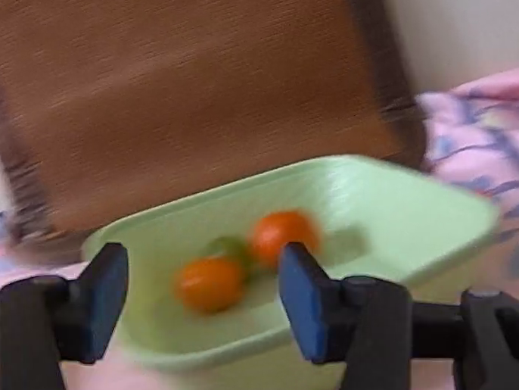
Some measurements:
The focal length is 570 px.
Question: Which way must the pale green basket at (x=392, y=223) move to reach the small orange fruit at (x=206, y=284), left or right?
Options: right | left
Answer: left

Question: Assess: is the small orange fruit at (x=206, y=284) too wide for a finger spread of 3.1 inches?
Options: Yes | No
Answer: No

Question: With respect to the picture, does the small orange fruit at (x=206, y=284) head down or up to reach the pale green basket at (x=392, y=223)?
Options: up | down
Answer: up

